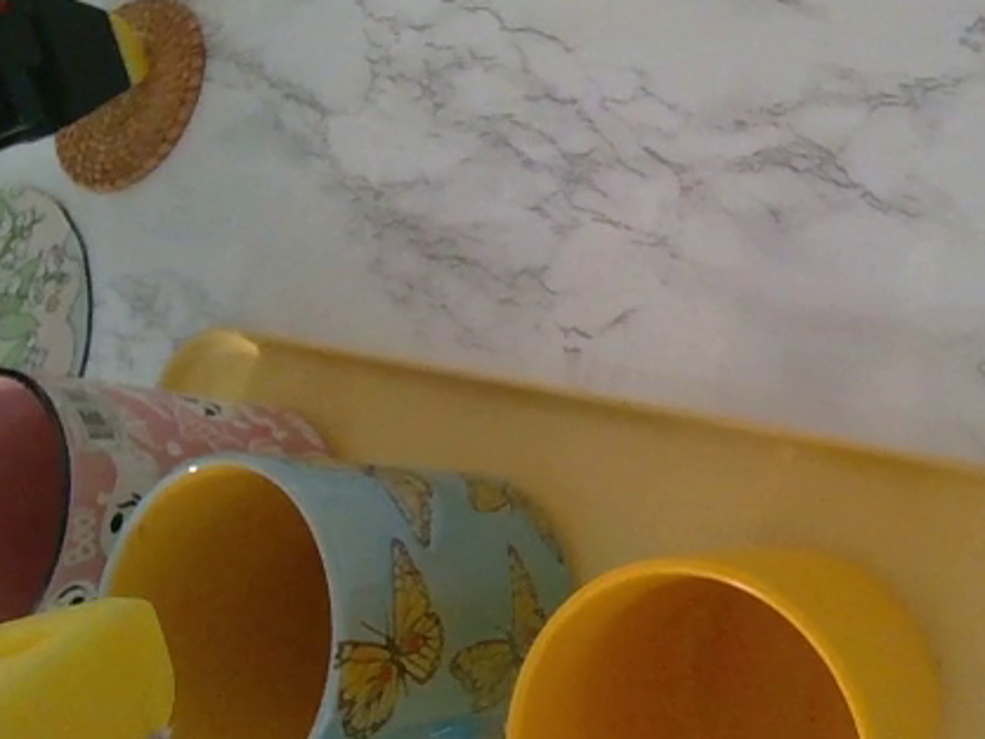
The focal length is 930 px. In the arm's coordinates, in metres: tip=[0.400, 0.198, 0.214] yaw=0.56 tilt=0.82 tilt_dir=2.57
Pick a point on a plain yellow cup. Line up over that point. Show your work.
Plain yellow cup: pixel (740, 700)
Going straight down, the gripper lands at: (910, 603)
Error right in the picture ≈ -0.053 m
Error up in the picture ≈ -0.027 m
Picture right, in the arm's axes = (cos(yaw), sin(yaw)) = (cos(0.56), sin(0.56)) = (0.847, 0.531)
Picture up, in the arm's axes = (-sin(yaw), cos(yaw)) = (-0.531, 0.847)
Move = error right · picture right + error up · picture up = -0.053 · (0.847, 0.531) + (-0.027) · (-0.531, 0.847) = (-0.031, -0.051) m
New position = tip + move = (0.400, 0.198) + (-0.031, -0.051) = (0.369, 0.147) m
Length of the move = √((-0.031)² + (-0.051)²) = 0.060 m
Already lined up (within 0.02 m)? 0.060 ≥ 0.02, so no
